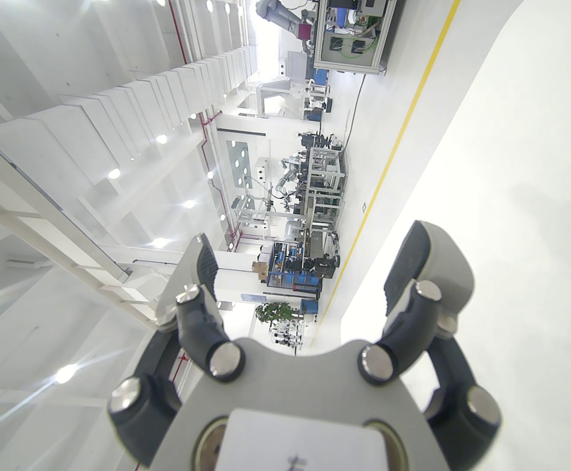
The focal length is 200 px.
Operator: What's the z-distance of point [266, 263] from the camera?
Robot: approximately 533.2cm
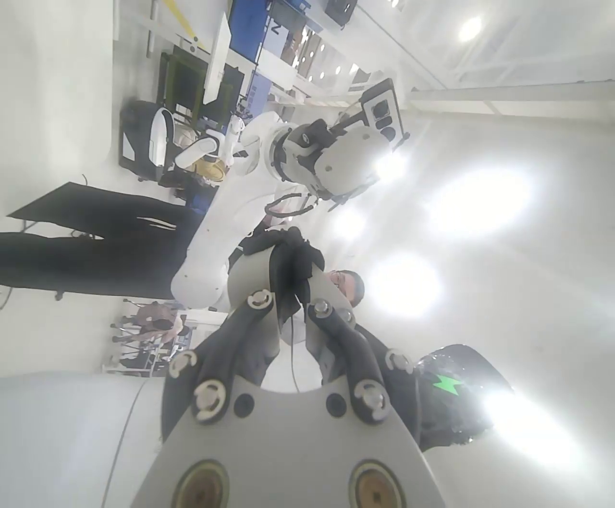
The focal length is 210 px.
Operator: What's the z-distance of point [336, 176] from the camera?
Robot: approximately 16.9cm
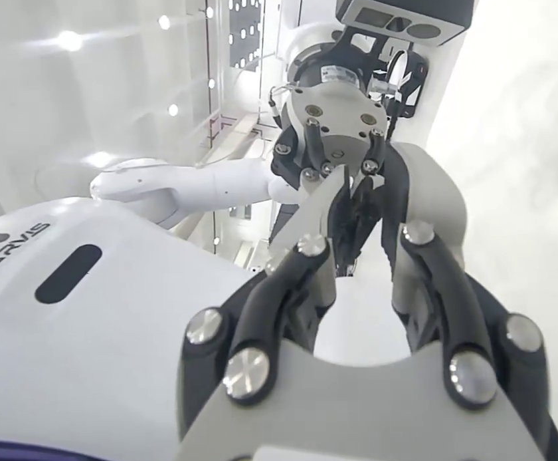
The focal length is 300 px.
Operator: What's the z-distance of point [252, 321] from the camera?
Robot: approximately 7.9cm
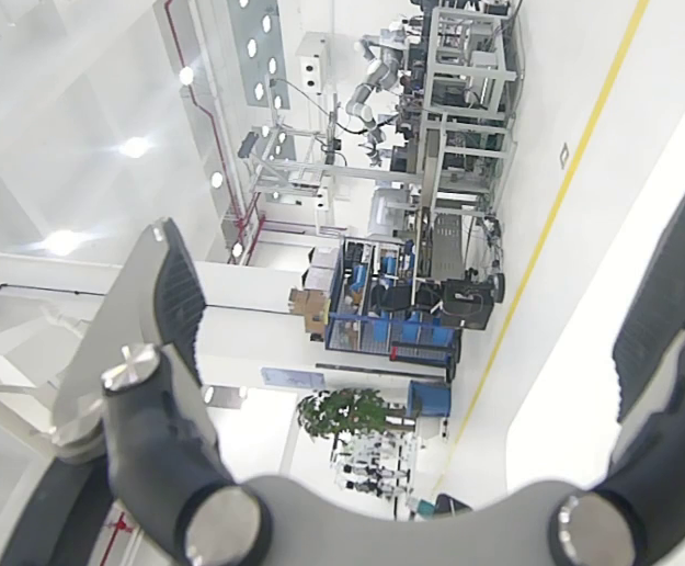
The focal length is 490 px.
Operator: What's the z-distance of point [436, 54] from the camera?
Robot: approximately 377.4cm
